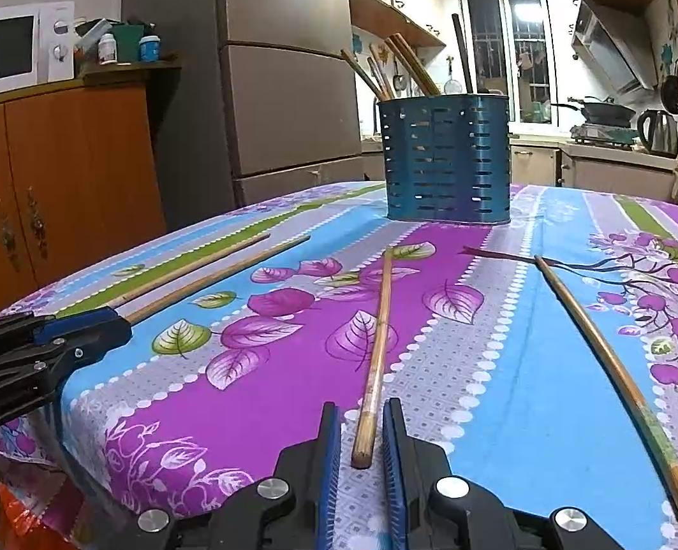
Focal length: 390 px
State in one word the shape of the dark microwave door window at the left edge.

Rectangular

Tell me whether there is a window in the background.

Yes, there is.

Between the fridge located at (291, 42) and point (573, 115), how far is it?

about 278.3 centimeters

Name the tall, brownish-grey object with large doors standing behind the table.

It is a refrigerator.

